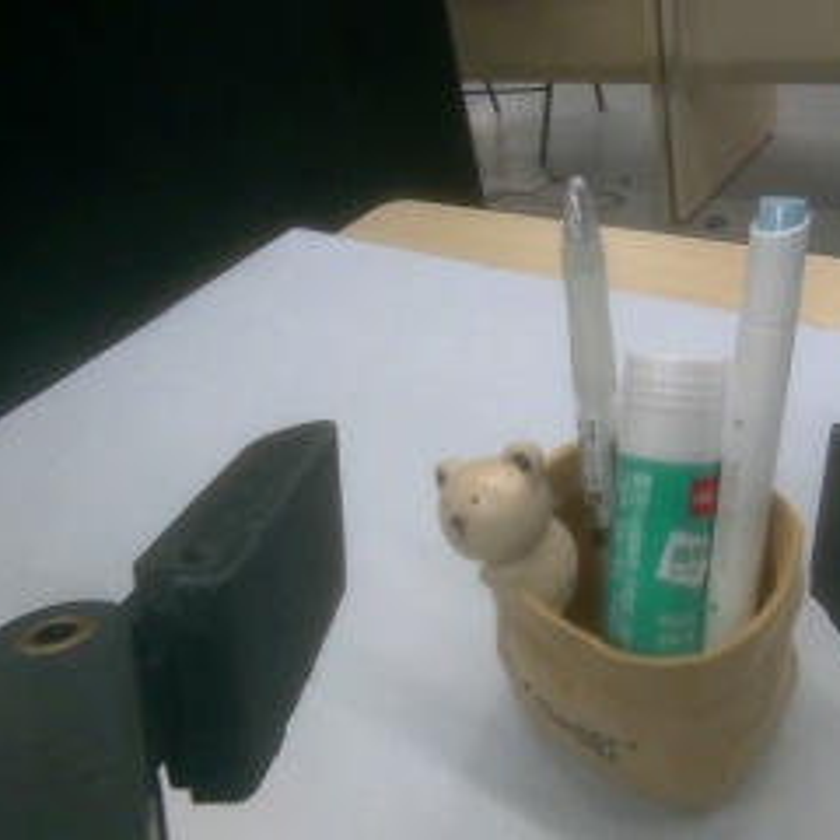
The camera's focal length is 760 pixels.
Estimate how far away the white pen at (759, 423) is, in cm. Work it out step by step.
Real span ~ 1.3 cm
Endpoints: (726, 419), (781, 427)
Span in pixels = sqrt((781 - 726)**2 + (427 - 419)**2) = 56 px
Depth = focal length * real span / span in pixels = 760 * 1.3 / 56 = 17.6 cm
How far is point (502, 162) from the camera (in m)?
2.305
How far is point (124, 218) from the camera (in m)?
0.826
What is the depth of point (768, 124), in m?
2.096
